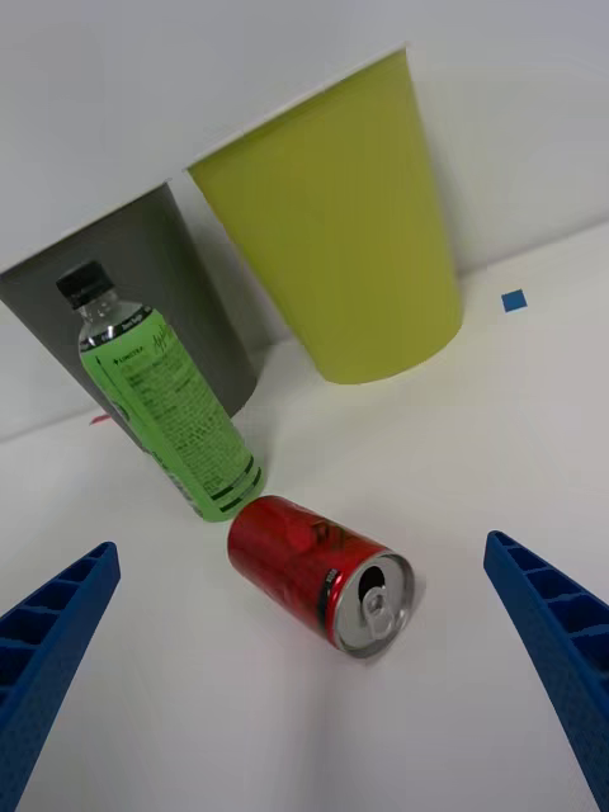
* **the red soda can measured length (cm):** 11.0
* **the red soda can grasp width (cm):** 4.9
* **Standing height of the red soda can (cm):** 5.3
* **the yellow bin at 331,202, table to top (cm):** 22.3
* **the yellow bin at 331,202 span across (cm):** 16.3
